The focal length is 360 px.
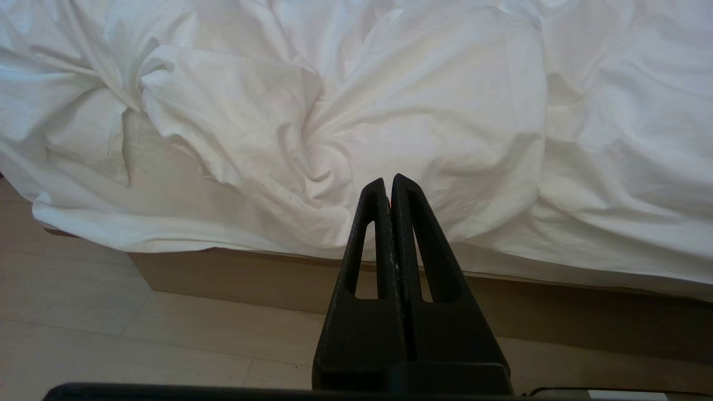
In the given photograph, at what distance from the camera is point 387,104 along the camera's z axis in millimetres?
390

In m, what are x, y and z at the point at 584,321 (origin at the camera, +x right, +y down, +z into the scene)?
(0.428, 0.219, 0.683)

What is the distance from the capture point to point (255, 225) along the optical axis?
0.608 m

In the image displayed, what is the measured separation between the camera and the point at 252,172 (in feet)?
1.066

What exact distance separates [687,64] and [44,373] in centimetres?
128.3

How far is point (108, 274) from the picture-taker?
38.93 inches

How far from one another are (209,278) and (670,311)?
2.935ft

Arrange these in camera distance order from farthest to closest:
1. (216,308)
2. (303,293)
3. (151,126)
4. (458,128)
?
(216,308) > (303,293) > (151,126) > (458,128)

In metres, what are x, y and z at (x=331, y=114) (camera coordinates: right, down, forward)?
(-0.029, -0.099, 0.397)

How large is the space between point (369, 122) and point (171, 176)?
0.376 meters

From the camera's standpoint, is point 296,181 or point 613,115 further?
point 613,115

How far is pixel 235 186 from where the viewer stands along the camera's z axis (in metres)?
0.336

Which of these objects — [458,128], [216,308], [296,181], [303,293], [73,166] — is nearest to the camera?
[296,181]

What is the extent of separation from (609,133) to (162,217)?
684 mm

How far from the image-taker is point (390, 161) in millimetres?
367

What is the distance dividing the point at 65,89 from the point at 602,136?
71.1cm

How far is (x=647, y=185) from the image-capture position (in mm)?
379

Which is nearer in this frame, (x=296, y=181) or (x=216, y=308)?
(x=296, y=181)

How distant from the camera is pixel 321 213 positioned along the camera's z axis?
1.167 feet

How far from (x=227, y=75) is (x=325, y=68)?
0.151m

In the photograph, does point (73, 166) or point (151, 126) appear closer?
point (151, 126)

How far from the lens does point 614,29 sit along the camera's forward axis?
1.439ft

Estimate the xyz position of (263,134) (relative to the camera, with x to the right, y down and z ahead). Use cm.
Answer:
(-8.5, -6.4, 32.5)
